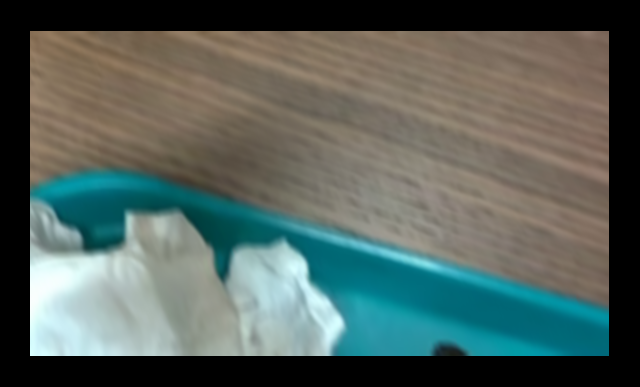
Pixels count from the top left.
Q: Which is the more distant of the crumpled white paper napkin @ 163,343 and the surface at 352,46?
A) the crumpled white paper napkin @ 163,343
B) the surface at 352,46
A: B
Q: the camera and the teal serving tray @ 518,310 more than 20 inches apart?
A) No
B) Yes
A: A
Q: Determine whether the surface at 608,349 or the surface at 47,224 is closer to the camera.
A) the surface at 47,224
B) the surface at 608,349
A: A
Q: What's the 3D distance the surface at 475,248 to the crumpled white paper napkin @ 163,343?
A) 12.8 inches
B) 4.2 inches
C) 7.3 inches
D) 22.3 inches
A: B
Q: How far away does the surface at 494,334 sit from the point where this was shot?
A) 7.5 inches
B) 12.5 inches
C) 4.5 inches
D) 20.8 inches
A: A
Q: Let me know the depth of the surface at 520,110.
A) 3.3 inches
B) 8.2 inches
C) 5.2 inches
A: B
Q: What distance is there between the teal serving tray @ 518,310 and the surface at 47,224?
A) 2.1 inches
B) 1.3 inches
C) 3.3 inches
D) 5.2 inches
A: D
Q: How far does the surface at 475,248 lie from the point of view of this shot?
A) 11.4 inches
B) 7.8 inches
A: B
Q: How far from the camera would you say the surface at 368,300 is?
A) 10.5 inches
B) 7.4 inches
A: B
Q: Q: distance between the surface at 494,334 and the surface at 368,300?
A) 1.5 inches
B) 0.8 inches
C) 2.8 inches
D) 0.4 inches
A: A
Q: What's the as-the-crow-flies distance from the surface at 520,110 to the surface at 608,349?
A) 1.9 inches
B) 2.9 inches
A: B
